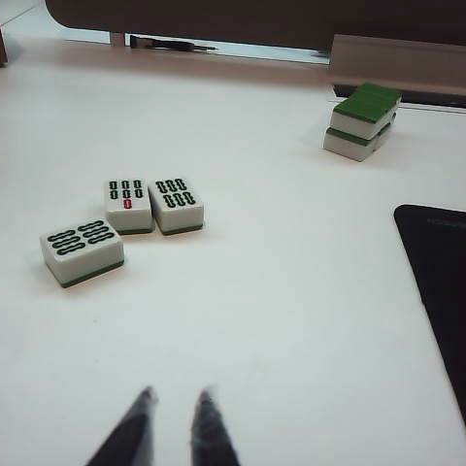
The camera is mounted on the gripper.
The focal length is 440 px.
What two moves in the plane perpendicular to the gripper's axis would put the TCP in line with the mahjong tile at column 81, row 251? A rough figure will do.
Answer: 0.08 m left and 0.06 m down
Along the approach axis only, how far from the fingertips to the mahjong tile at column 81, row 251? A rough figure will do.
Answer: 0.17 m
